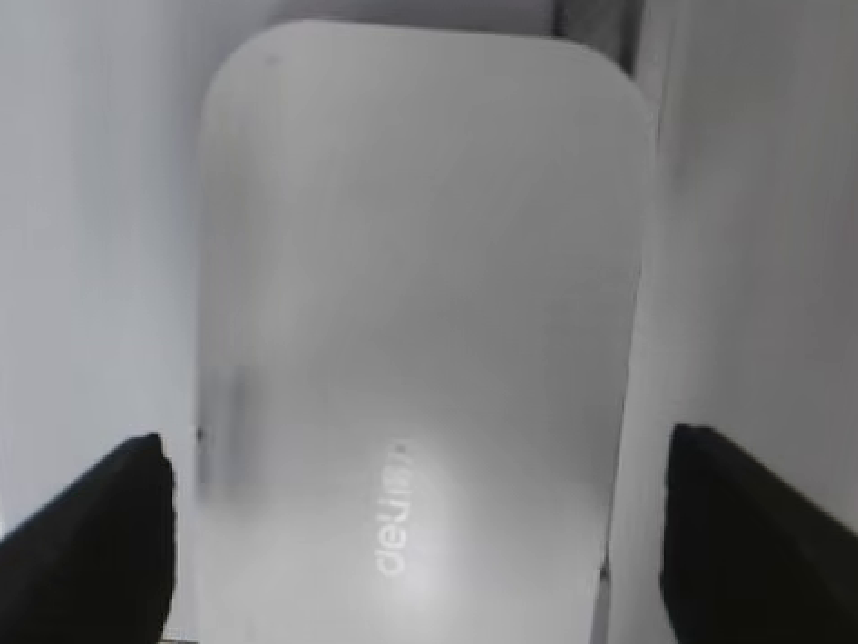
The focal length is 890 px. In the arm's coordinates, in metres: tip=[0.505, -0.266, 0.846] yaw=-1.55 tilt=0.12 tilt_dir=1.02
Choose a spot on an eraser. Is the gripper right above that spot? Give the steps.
Eraser: at (419, 394)
Where the gripper would land: (423, 432)
Offset right in the picture ≈ 0.000 m
Offset up in the picture ≈ 0.006 m
Picture right, in the arm's axes = (cos(yaw), sin(yaw)) = (cos(-1.55), sin(-1.55)) = (0.021, -1.000)
Picture up, in the arm's axes = (-sin(yaw), cos(yaw)) = (1.000, 0.021)
Move = offset right · picture right + offset up · picture up = 0.000 · (0.021, -1.000) + 0.006 · (1.000, 0.021) = (0.006, 0.000) m
Goal = tip + move = (0.505, -0.266) + (0.006, 0.000) = (0.511, -0.266) m
Length of the move = √(0.006² + 0.000²) = 0.006 m
Lined up (within 0.02 m)? 0.006 < 0.02, so yes
